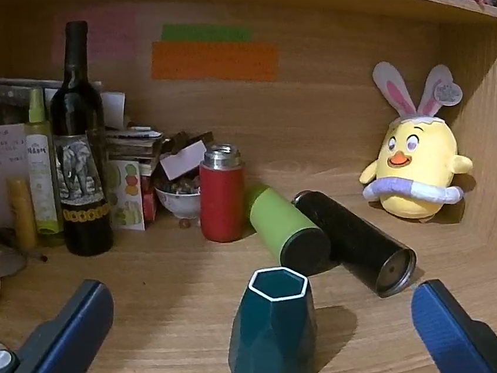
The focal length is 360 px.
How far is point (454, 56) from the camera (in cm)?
57.2
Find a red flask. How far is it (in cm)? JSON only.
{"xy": [222, 168], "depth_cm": 46.8}
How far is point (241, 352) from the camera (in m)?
0.259
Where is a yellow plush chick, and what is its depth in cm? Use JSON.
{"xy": [415, 168], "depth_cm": 54.0}
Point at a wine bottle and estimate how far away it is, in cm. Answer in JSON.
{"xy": [75, 104], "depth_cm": 37.7}
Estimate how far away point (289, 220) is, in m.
0.434
